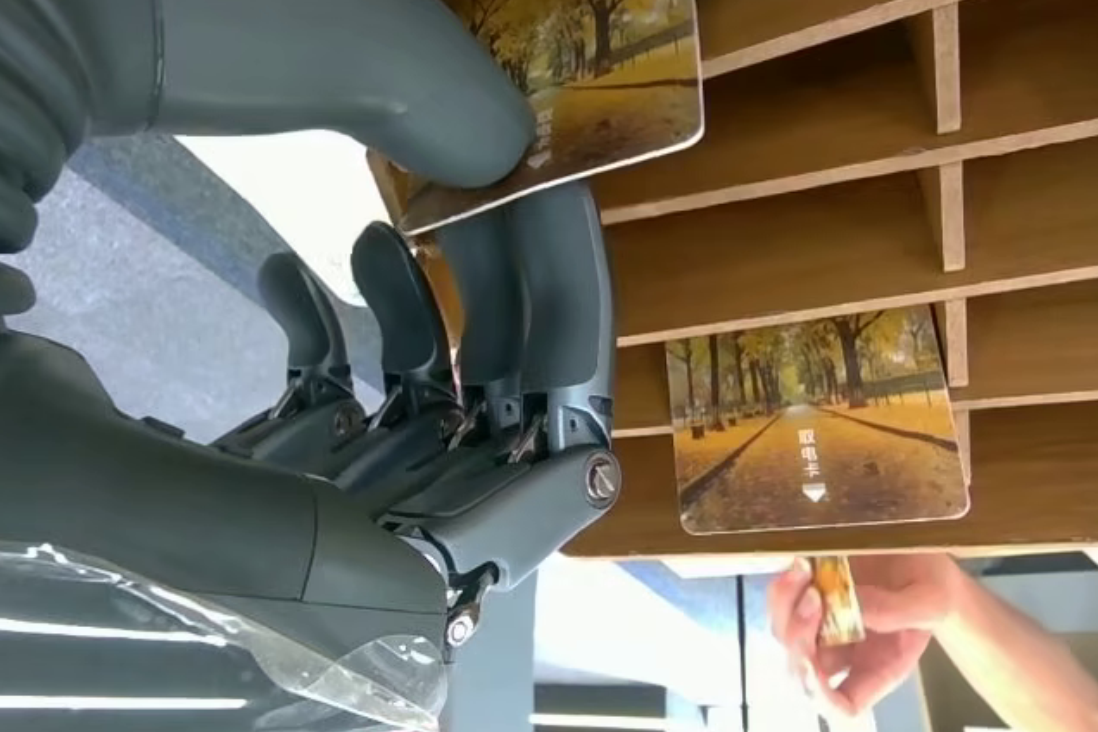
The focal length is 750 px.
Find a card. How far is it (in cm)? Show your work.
Location: (808, 404)
Edge pixels: (673, 436), (950, 410)
Apparent size = sqrt((950 - 673)**2 + (436 - 410)**2) = 278 px
Actual size ~ 5.2 cm
Distance = focal length * actual size / apparent size = 750 * 5.2 / 278 = 14.0 cm
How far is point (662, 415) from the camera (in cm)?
16.2
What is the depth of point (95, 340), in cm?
191.7
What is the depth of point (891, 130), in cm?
12.3
